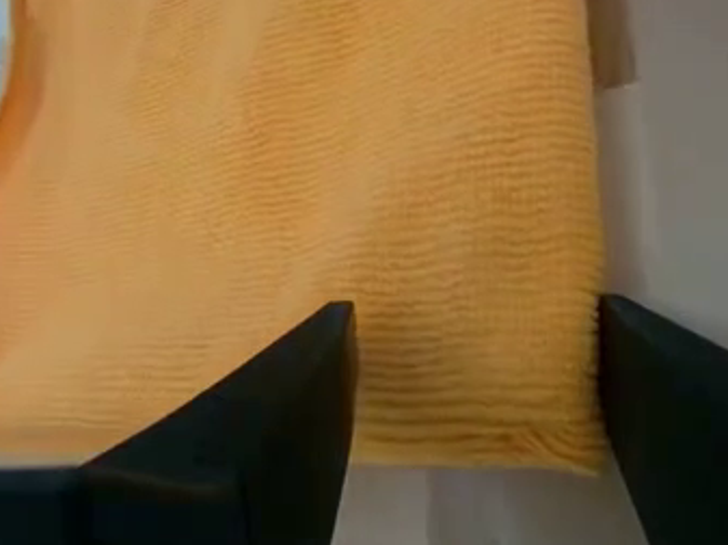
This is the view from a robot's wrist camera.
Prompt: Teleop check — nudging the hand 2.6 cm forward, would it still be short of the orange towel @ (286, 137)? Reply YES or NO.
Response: YES

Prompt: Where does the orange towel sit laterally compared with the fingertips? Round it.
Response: 4 cm to the left

